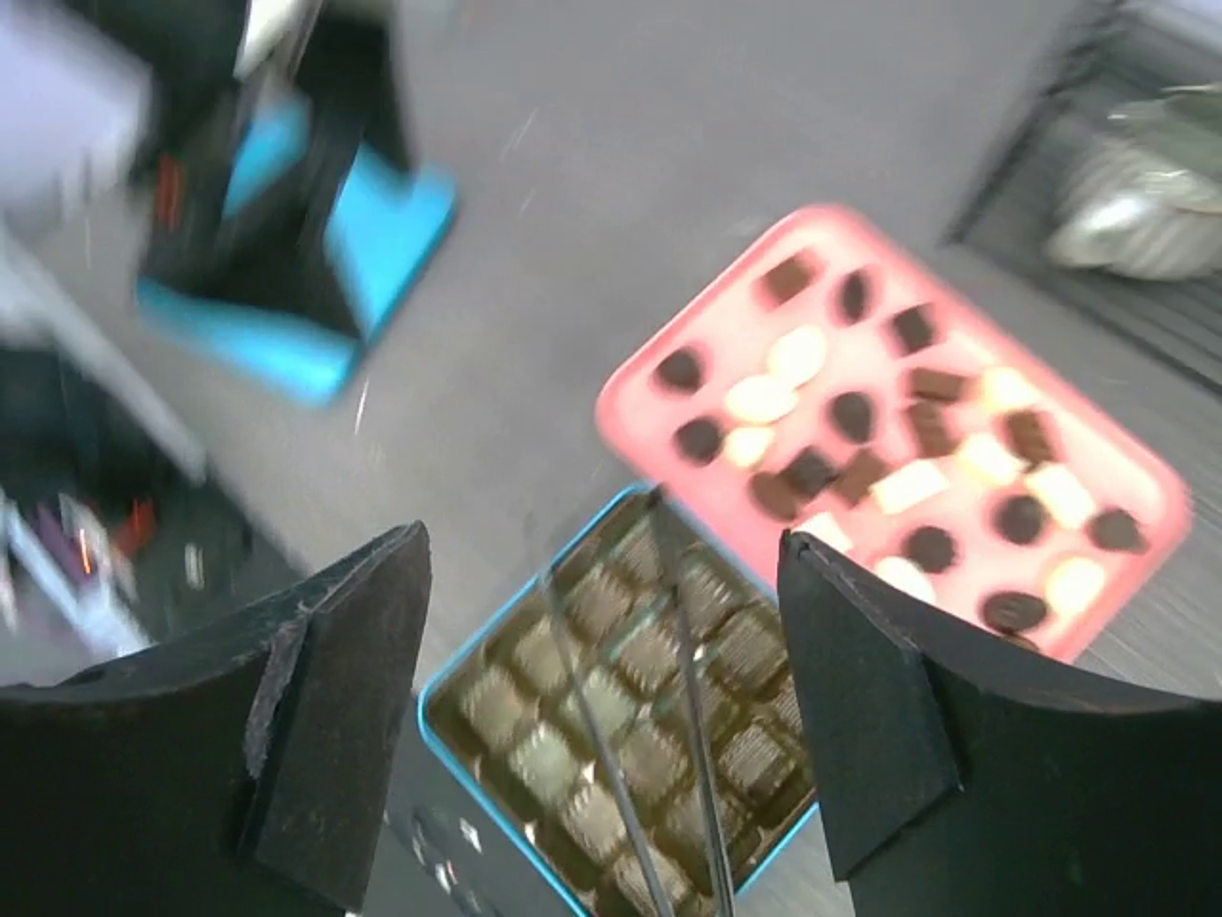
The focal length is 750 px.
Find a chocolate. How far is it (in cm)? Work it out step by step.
Pixel: (850, 411)
Opposite edges: (851, 392), (851, 442)
Size in pixels = 442 − 392 = 50 px
True size ≈ 3.1 cm
Distance = focal length × true size / size in pixels = 750 × 3.1 / 50 = 46.5 cm
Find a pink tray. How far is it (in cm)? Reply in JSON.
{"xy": [732, 323], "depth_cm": 49.9}
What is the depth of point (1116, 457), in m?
0.447
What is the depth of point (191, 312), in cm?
24.4
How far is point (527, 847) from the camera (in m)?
0.367
